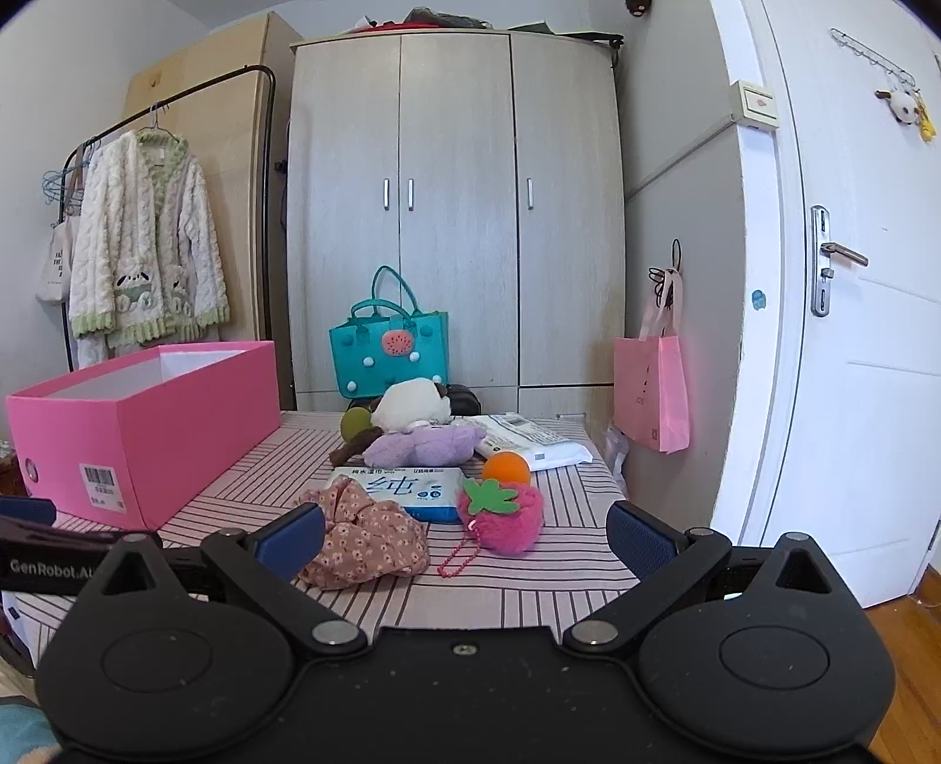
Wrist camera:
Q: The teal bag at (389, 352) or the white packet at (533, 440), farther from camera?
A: the teal bag
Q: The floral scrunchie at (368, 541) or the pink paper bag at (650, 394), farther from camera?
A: the pink paper bag
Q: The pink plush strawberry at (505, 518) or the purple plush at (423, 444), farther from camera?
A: the purple plush
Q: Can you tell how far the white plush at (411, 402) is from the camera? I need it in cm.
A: 43.6 cm
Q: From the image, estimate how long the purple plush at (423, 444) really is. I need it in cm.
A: 10.0 cm
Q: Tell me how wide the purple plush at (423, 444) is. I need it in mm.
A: 37 mm
